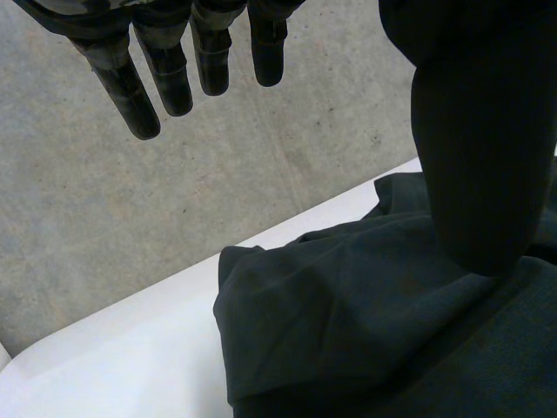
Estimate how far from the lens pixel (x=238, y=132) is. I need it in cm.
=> roughly 64 centimeters
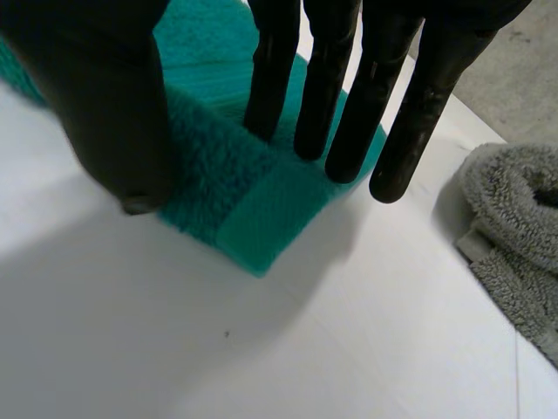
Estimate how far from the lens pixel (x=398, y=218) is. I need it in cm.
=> roughly 20 centimeters
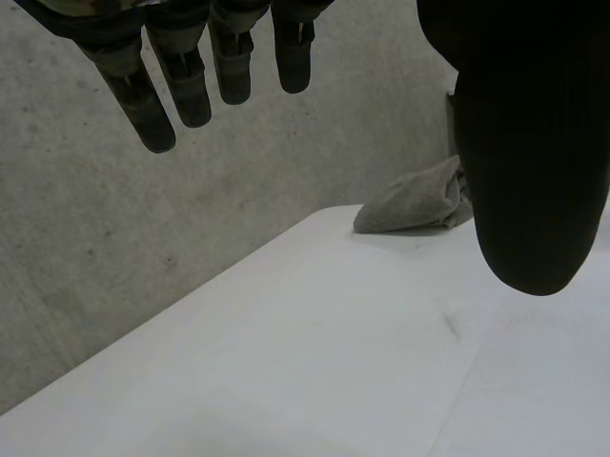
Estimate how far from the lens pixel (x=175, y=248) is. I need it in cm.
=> roughly 70 centimeters
